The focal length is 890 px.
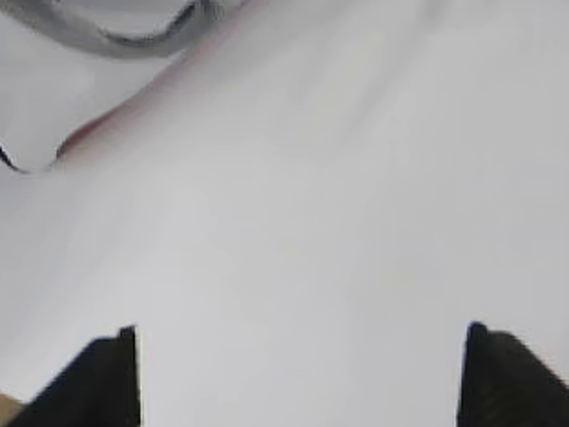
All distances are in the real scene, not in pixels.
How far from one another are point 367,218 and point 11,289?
19.0 centimetres

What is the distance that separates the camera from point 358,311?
438 millimetres

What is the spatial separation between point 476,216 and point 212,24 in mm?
163

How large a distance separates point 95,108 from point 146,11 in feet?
0.23

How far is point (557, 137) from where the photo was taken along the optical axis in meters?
0.44

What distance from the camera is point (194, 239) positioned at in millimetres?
463

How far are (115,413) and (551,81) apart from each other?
1.266 ft

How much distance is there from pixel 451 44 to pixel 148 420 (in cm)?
24.5

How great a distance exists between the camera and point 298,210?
1.496ft

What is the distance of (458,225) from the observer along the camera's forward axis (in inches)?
17.26

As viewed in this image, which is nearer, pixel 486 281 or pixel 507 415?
pixel 507 415

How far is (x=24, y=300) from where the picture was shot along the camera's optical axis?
47.2cm

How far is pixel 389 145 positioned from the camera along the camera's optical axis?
0.45 meters

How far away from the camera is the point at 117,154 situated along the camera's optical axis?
485 mm

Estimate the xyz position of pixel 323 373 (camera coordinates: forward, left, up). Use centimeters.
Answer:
(43.4, -1.9, -7.7)

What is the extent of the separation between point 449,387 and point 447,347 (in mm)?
19

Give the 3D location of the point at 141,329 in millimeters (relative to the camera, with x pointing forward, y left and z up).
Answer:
(457, 73, -59)

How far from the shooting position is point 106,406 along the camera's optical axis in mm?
101

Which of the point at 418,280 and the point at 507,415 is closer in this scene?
the point at 507,415

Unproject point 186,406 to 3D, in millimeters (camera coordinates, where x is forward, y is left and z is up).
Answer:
(443, 48, -95)

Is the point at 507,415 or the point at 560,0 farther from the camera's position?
the point at 560,0
